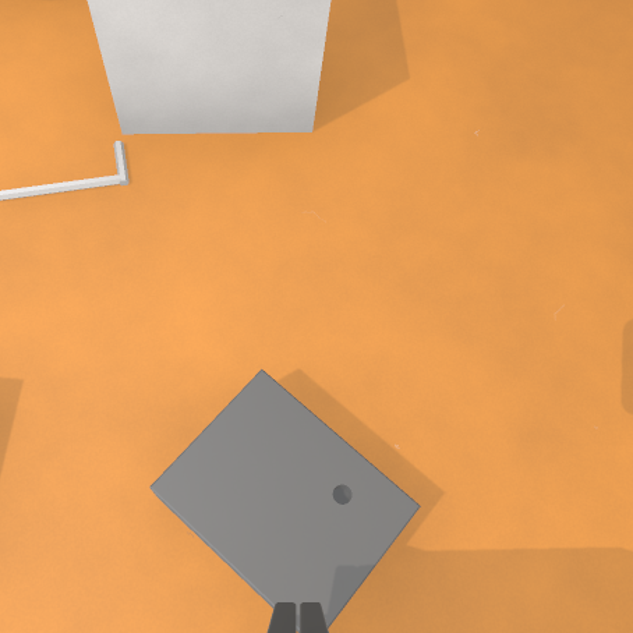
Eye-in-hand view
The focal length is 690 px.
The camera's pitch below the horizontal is 67°.
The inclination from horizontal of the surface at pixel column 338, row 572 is 0°.
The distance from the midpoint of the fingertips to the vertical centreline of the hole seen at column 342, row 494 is 4 cm.
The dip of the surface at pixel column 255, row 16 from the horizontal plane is 90°.
